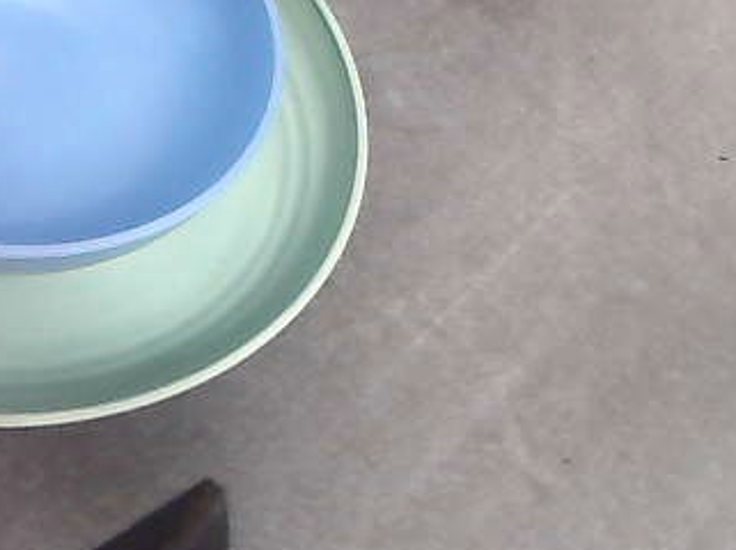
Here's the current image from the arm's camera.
- distance, fingertips to the blue bowl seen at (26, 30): 26.1 centimeters
